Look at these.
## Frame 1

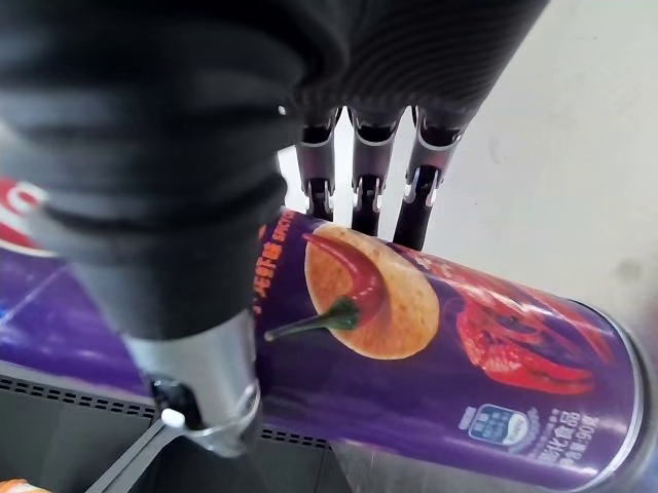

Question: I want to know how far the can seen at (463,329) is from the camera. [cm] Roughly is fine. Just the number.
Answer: 9

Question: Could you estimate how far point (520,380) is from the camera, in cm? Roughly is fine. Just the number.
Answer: 9

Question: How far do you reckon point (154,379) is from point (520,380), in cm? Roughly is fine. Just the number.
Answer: 10

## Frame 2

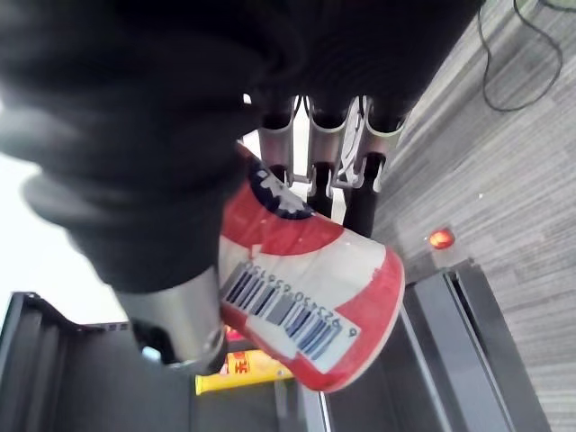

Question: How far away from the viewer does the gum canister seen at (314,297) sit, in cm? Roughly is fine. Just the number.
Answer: 9

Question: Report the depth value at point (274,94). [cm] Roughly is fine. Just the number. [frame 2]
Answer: 10

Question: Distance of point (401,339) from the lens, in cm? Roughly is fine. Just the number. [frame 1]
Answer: 9

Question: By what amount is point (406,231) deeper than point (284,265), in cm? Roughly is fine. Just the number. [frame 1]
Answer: 6

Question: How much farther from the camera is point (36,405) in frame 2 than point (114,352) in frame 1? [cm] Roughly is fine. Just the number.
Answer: 50

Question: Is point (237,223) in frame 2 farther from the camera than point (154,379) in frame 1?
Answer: Yes

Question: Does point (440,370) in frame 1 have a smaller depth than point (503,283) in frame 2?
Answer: Yes

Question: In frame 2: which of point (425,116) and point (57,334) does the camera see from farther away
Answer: point (425,116)

